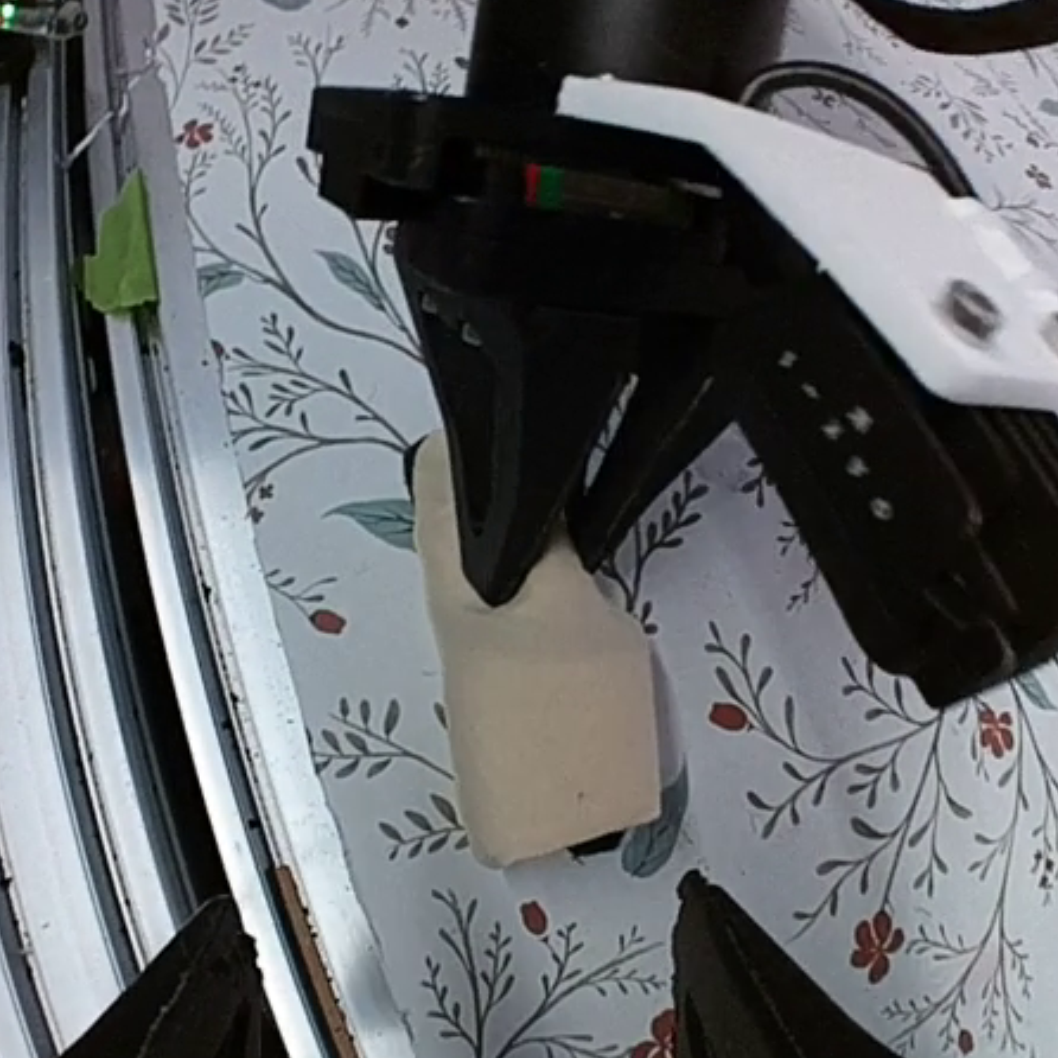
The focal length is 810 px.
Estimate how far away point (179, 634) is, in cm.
20.9
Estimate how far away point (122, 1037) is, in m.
0.061
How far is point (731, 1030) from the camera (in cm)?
7.4
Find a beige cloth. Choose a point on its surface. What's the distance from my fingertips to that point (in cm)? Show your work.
Where the fingertips would meet: pixel (465, 932), depth ~ 9.3 cm
Beige cloth: pixel (549, 672), depth ~ 16.1 cm
Forward = object depth - fingertip depth = 16.1 - 9.3 = 6.8 cm
Right of the fingertips ~ 1.8 cm
Down from the fingertips ~ -2.1 cm
Distance = sqrt(forward**2 + right**2 + down**2) = sqrt(6.8**2 + 1.8**2 + (-2.1)**2) = 7.3 cm
